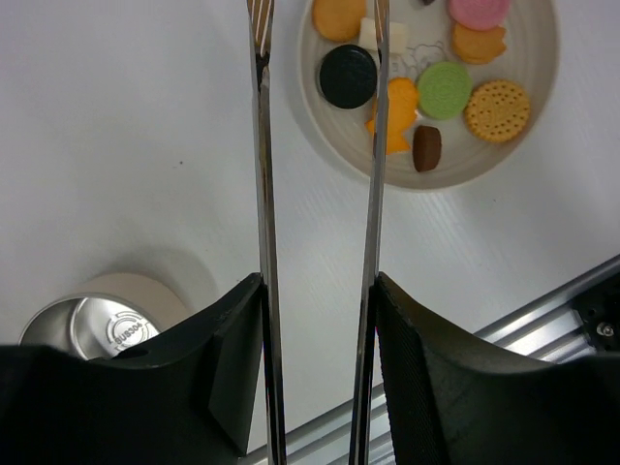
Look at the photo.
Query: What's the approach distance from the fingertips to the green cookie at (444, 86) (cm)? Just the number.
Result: 19.8
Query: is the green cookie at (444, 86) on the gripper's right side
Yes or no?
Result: yes
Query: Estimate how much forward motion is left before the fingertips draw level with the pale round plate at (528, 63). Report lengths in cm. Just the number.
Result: 21.6
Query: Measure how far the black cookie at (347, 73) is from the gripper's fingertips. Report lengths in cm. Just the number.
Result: 19.5
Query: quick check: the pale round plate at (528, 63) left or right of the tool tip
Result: right
